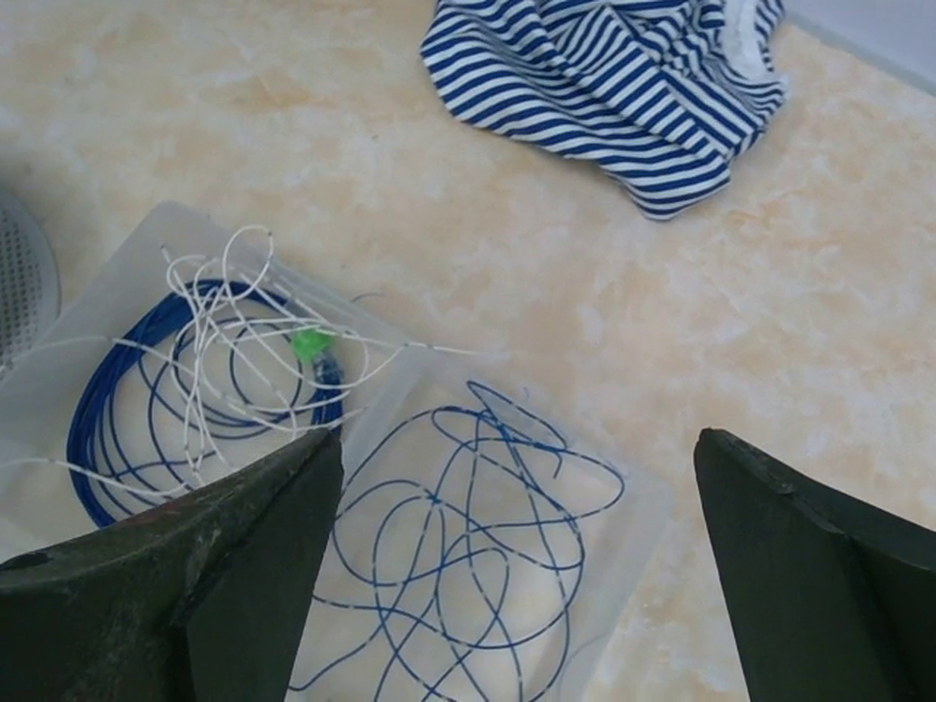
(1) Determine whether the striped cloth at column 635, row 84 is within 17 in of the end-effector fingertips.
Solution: Yes
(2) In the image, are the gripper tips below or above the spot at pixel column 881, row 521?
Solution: Above
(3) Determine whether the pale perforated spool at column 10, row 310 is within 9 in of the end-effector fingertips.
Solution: No
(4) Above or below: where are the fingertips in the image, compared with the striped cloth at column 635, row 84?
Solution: Below
